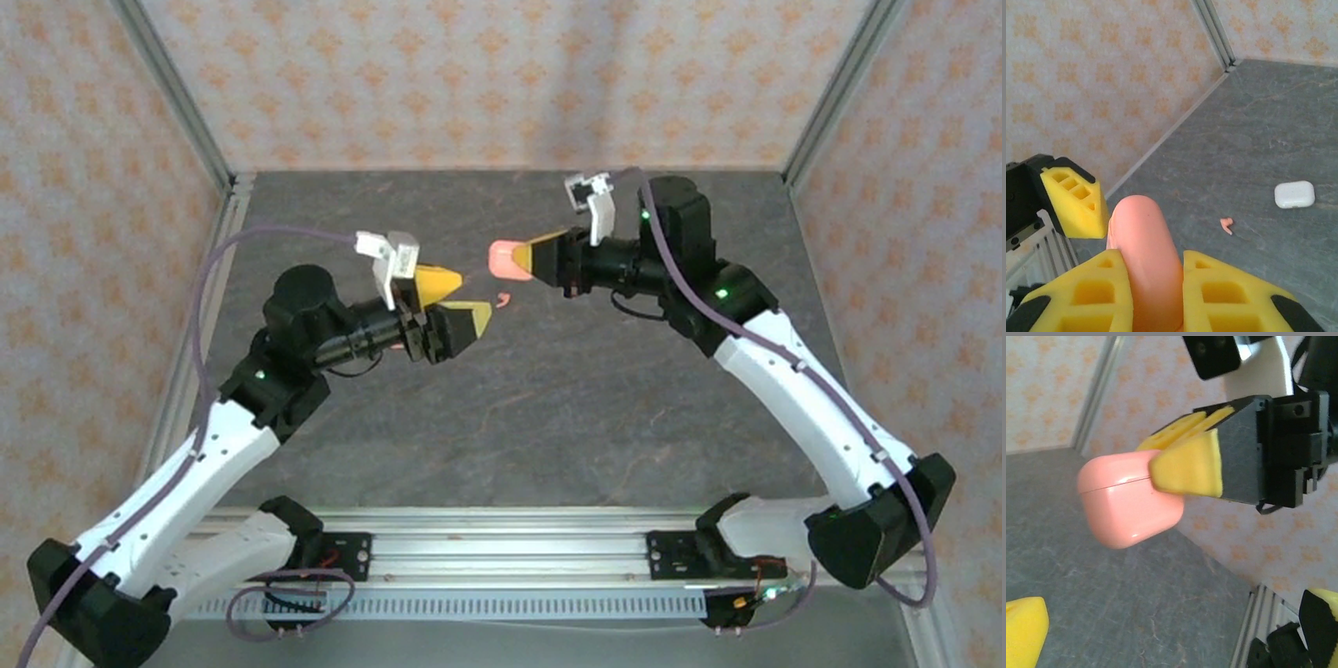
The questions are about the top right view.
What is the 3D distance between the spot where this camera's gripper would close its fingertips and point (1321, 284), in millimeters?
368

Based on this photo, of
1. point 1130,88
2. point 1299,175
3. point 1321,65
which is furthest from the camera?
point 1130,88

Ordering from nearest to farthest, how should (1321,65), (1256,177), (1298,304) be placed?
(1298,304) → (1256,177) → (1321,65)

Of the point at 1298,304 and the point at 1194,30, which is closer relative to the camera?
the point at 1298,304

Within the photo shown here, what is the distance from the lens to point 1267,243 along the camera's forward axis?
0.440m

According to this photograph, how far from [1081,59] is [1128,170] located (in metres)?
0.345

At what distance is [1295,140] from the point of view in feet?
1.749

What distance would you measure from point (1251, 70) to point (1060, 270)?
71.7 cm

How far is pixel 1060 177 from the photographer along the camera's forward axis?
0.634 feet

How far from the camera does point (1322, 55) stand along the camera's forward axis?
2.006 feet

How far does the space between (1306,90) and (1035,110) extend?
0.619 metres

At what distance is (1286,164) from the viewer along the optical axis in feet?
1.678

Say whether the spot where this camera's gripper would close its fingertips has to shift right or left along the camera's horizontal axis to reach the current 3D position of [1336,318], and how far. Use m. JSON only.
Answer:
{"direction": "right", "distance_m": 0.207}

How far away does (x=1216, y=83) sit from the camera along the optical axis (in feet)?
2.600

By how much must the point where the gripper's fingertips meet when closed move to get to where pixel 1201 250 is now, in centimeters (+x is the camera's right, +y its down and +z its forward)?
(5.7, 11.7, 39.8)

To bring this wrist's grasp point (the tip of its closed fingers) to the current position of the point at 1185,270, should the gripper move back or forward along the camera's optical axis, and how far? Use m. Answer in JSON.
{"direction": "back", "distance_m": 0.017}

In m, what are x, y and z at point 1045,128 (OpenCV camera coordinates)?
(-0.315, -0.093, 0.652)

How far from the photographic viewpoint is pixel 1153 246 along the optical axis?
0.286ft

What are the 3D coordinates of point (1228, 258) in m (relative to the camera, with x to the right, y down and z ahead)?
(0.095, 0.154, 0.457)

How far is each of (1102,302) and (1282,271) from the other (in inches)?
15.65

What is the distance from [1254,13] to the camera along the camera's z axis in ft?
2.172

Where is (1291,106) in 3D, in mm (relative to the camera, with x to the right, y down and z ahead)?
(257, -127, 589)

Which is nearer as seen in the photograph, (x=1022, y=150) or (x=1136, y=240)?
(x=1136, y=240)

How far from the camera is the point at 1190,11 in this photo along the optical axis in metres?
0.742

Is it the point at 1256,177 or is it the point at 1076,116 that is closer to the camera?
the point at 1256,177

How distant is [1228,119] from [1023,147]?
0.507 metres

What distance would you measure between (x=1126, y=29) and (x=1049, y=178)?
23.53 inches
